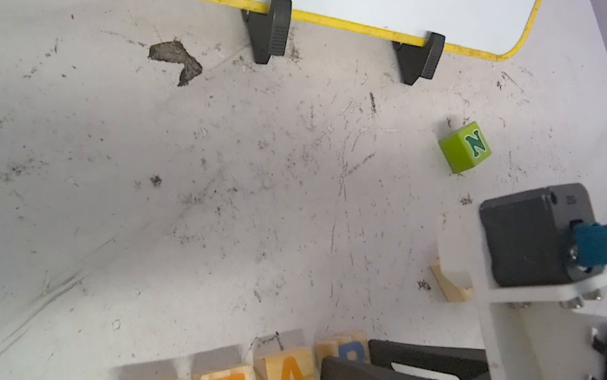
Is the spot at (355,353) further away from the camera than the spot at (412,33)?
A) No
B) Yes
A)
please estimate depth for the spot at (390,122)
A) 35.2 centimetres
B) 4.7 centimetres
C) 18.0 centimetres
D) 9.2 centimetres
A)
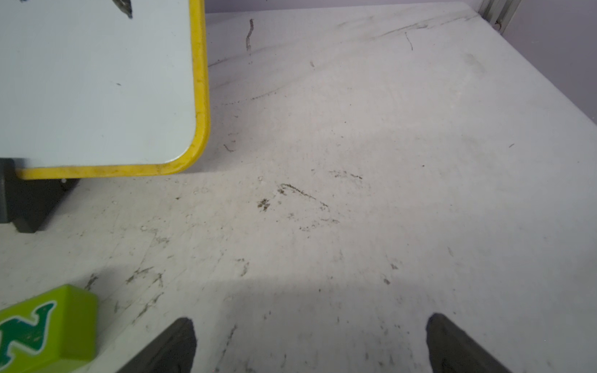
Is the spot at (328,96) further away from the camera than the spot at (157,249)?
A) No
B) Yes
B)
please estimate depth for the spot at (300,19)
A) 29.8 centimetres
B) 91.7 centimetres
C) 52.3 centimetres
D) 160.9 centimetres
A)
